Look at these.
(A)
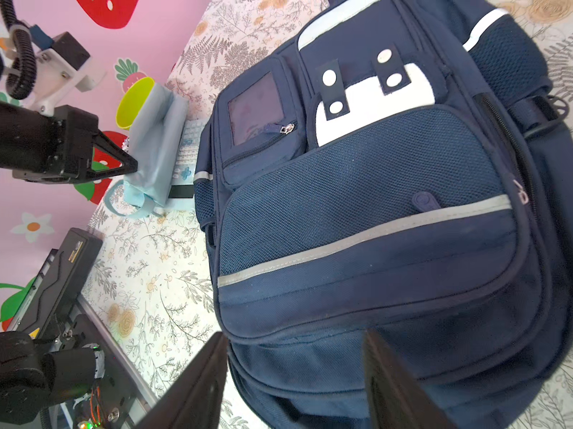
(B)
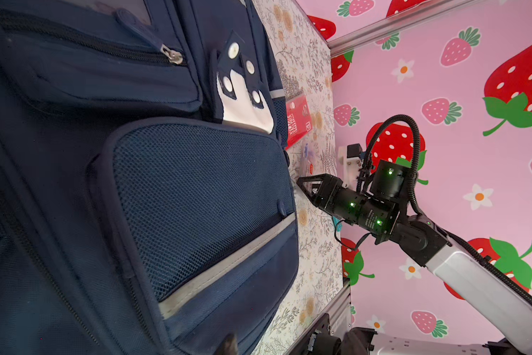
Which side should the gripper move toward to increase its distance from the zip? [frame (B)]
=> right
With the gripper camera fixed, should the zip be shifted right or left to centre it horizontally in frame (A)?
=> left
